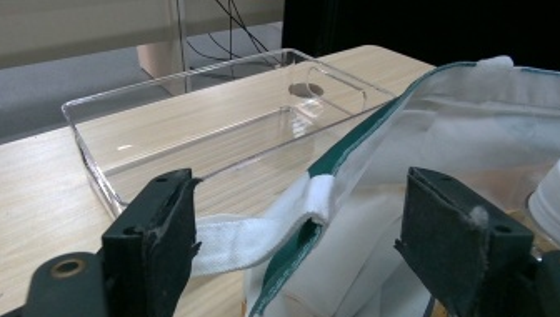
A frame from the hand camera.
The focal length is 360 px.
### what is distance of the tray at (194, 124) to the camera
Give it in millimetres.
425

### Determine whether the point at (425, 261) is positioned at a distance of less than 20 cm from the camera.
yes

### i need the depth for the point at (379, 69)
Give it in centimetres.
59.8

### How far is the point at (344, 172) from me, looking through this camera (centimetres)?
15.4

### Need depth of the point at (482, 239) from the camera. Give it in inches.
2.7

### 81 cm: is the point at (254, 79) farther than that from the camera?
no

